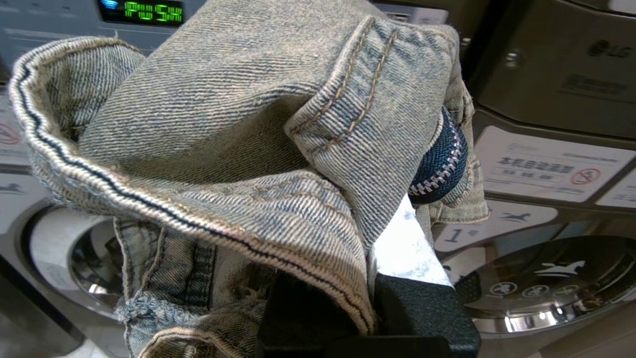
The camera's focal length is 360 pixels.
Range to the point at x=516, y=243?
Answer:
63.0 cm.
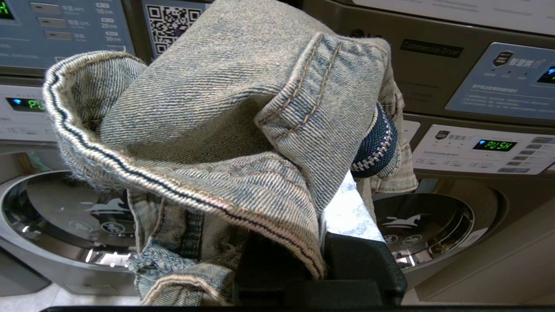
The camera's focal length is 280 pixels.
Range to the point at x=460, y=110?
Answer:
41.9 cm.
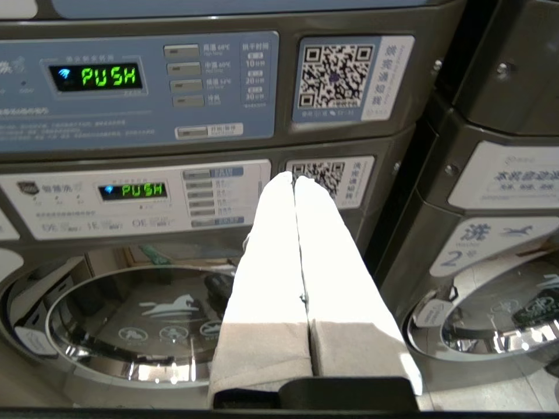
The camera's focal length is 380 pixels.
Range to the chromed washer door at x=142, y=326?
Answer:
68.7 cm.
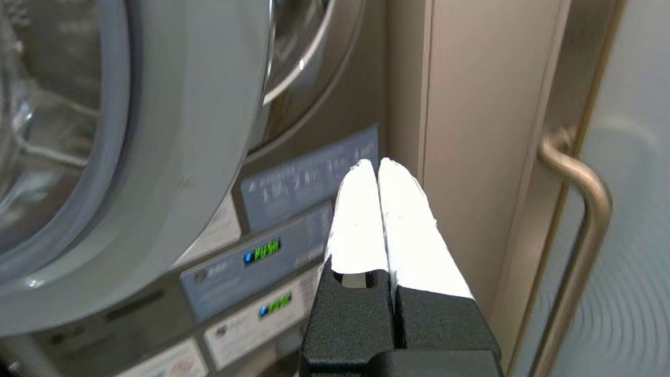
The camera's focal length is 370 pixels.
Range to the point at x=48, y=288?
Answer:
29.8 cm.
